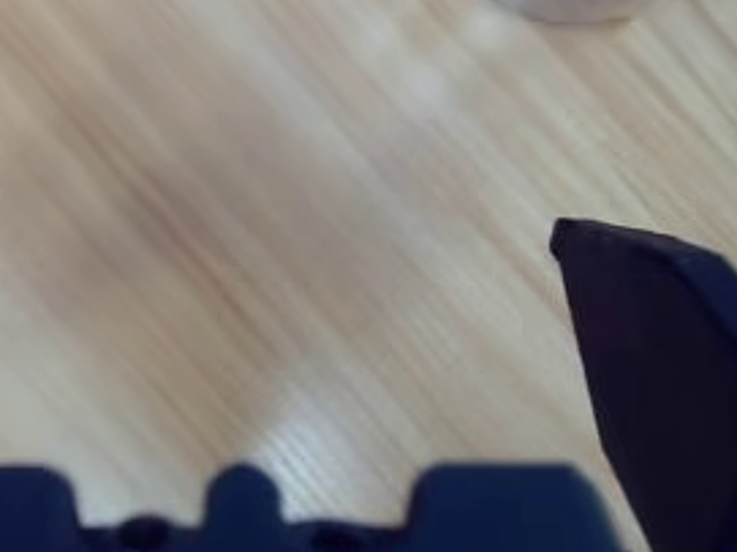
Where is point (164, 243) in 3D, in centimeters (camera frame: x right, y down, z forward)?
(-5.2, -0.8, 20.2)

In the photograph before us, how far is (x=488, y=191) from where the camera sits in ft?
0.722

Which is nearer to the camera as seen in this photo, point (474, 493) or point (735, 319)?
point (474, 493)

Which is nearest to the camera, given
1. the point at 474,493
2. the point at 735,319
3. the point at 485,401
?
the point at 474,493

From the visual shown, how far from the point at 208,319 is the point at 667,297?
128mm

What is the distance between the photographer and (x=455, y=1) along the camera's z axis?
0.220 m

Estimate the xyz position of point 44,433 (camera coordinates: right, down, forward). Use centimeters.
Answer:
(-8.1, 4.0, 19.4)

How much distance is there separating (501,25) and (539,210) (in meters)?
0.050

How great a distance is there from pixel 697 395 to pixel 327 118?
0.137 m

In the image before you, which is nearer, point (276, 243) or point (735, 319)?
point (735, 319)

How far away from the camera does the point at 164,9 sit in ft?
0.667

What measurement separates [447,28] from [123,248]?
0.103 metres

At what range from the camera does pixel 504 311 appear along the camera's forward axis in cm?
22.0

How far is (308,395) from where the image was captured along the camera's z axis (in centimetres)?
20.9

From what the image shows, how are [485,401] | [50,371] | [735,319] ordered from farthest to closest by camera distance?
1. [485,401]
2. [50,371]
3. [735,319]

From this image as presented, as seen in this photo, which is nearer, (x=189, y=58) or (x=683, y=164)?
(x=189, y=58)

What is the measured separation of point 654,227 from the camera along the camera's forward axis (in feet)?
0.752

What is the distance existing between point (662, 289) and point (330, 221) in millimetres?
119

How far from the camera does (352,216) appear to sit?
0.212m

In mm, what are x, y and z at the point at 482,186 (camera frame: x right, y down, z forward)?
(29, -24, 220)

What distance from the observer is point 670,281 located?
0.100 metres

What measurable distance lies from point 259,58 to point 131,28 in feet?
0.111

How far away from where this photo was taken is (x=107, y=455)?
7.77 inches
